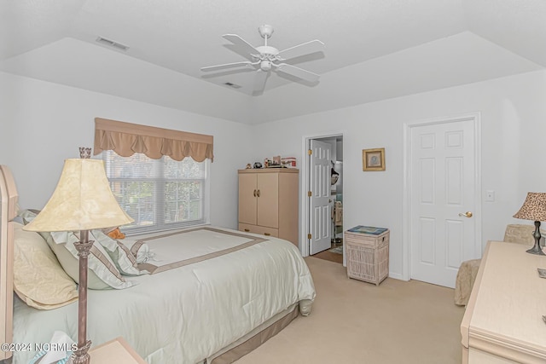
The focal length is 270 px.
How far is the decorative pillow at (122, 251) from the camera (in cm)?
168.8
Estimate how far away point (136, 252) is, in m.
2.064
